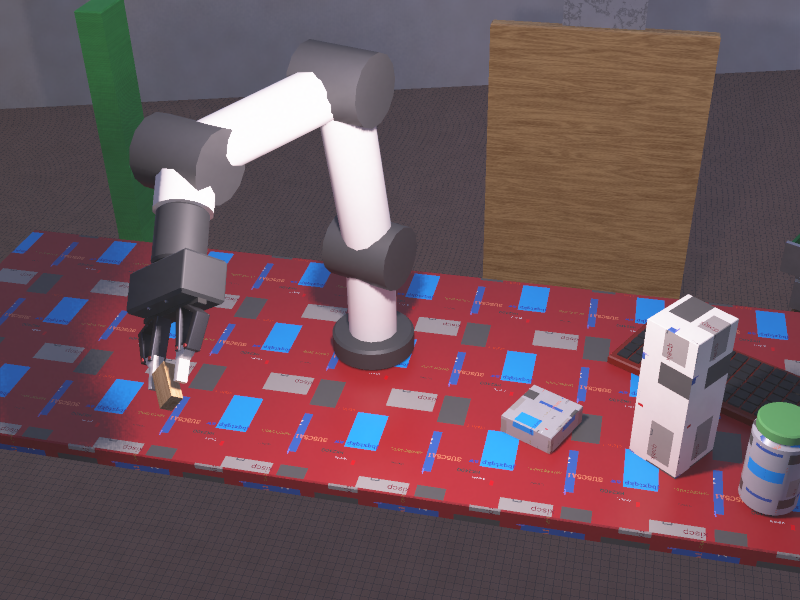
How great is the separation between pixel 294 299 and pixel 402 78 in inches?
127.77

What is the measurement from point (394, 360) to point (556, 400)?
247mm

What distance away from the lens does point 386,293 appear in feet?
4.75

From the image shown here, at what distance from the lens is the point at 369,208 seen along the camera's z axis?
53.04 inches

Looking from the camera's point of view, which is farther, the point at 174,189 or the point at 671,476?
the point at 671,476

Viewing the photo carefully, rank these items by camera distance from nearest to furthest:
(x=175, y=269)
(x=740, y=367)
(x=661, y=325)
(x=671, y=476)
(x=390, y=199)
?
(x=175, y=269) < (x=661, y=325) < (x=671, y=476) < (x=740, y=367) < (x=390, y=199)

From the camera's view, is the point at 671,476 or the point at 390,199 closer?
the point at 671,476

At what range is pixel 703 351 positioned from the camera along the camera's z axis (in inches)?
46.75

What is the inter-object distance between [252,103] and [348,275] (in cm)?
31.7

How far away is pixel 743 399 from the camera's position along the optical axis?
1391 mm

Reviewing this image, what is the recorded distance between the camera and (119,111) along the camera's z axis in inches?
115.66

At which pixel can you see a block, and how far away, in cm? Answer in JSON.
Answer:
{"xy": [167, 386], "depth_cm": 110.2}

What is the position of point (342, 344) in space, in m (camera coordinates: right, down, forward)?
(-0.083, 0.064, 1.484)

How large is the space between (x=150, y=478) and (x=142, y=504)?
0.09m

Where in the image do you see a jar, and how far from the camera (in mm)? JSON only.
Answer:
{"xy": [773, 460], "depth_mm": 1184}

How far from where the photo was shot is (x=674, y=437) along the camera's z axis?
126.0cm

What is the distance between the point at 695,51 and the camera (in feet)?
8.38

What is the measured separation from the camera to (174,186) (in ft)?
3.81

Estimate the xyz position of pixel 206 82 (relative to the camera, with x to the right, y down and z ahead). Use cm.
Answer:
(-87.9, -98.8, 465.6)
